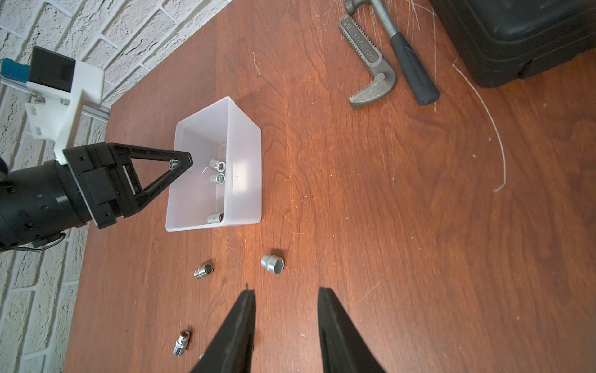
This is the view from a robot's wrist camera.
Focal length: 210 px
**Question:** Check if the surface at (518, 253) is closer to camera than the surface at (199, 68).
(A) No (B) Yes
**Answer:** B

**Question:** How far away does the surface at (344, 82) sit from the point where this was shot?
(A) 10 in (B) 39 in (C) 20 in
**Answer:** A

**Question:** How far do you reckon the surface at (199, 68) is from the surface at (446, 351)?
(A) 41 in (B) 76 in (C) 22 in
**Answer:** C

**Question:** I'd like the distance from the camera to the surface at (446, 351).
(A) 6 in (B) 3 in
**Answer:** A

**Question:** What distance is the surface at (258, 69) from the camera at?
(A) 14 in (B) 8 in
**Answer:** A

